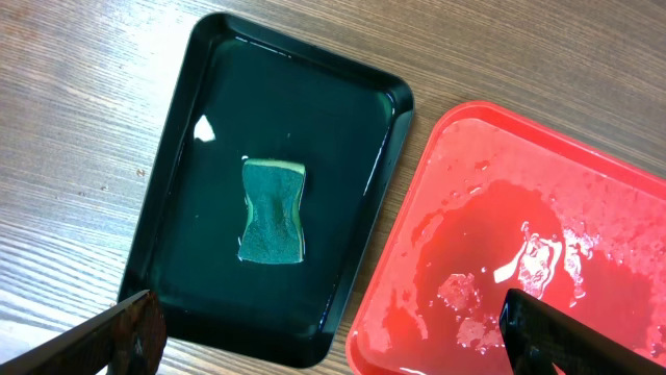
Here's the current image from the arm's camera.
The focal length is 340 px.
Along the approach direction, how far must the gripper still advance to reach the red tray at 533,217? 22.7 centimeters
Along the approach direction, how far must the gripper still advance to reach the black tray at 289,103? 23.7 centimeters
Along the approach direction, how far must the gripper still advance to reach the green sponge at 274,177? 18.9 centimeters
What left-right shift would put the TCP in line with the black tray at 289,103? 3.9 centimeters to the left
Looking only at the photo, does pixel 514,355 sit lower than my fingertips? Yep
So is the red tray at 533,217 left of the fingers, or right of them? Right
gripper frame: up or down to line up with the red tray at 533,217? Down
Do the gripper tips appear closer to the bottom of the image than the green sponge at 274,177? Yep
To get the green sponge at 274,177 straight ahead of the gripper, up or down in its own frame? Down
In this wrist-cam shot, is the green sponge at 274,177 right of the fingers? Nope
